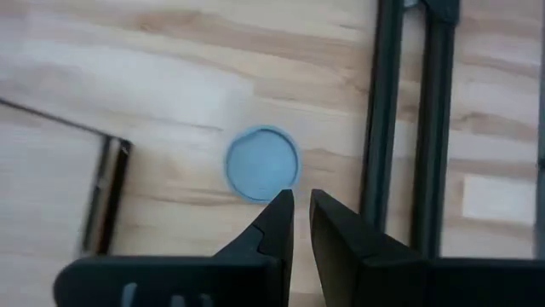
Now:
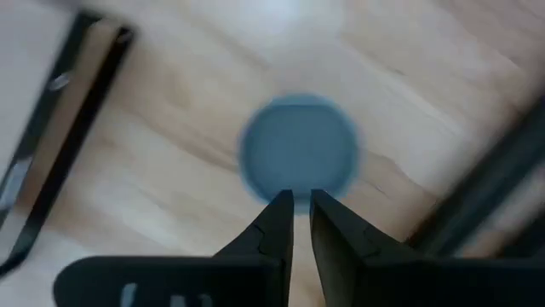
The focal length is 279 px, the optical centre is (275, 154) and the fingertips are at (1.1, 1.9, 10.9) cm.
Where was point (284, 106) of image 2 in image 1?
[241, 140]
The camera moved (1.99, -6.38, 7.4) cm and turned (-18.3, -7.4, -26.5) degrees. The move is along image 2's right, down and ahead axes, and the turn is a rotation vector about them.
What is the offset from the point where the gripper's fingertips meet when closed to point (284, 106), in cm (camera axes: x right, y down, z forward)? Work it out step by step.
Match in image 1: (241, 140)
Lens distortion: small
Without the rotation = (241, 140) rotated by (18.3, 7.4, 26.5) degrees = (307, 43)
Parallax in y = 43 − 106 = -63 px
Pixels from centre = 43 − 154 = -111 px
Depth = (focal length × move down − pixels from centre × move ahead) / parallax = (279 × (-6.38) − (-111) × 7.4) / (-63) = (-1780.02 − (-821.4)) / (-63) = -958.62 / (-63) = 15.2 cm
Right of the camera = (x − centre x) × depth / focal length = (284 − 275) × 15.2 / 279 = 0.5 cm
Down from the camera = (y − centre y) × depth / focal length = (106 − 154) × 15.2 / 279 = -2.6 cm
Offset = (right, down, depth) − fingertips = (0.5, -2.6, 15.2) − (1.1, 1.9, 10.9) = (-0.6, -4.5, 4.3) cm
Would closing now pinch that exact spot? no
